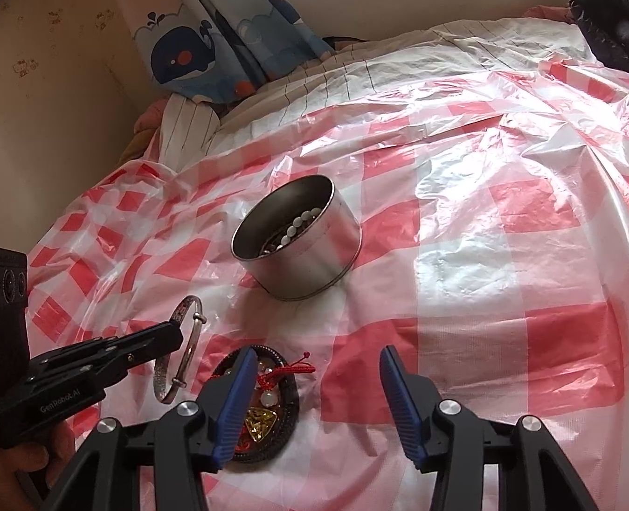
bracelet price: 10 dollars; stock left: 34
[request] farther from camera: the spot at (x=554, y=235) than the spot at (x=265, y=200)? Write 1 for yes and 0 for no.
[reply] 0
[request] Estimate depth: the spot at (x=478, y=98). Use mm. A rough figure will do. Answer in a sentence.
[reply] Relative to the camera, the spot at (x=478, y=98) sits at a depth of 304 millimeters.
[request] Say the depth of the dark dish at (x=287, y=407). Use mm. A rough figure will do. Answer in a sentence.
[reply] As far as I can tell, the dark dish at (x=287, y=407) is 149 millimeters from the camera.
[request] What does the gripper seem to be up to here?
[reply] It seems to be sorting or picking up jewellery, with its jaws open near a bracelet and some small containers.
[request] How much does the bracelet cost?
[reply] 10 dollars
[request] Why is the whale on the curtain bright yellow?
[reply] The whale isn't yellow; it is dark blue.
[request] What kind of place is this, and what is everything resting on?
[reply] The things are on a shiny checked plastic sheet that seems to be spread over a bed.
